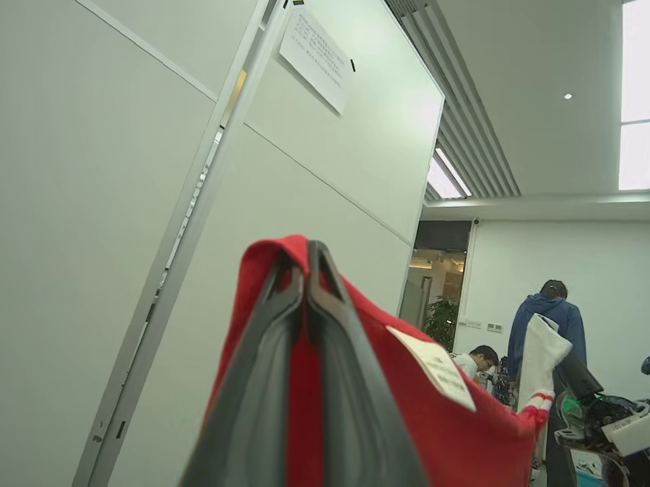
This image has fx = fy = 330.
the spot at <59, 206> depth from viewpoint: 43cm
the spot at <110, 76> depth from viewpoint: 45cm
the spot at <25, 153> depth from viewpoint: 40cm
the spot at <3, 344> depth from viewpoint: 41cm
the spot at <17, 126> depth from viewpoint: 39cm
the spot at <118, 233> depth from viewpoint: 50cm
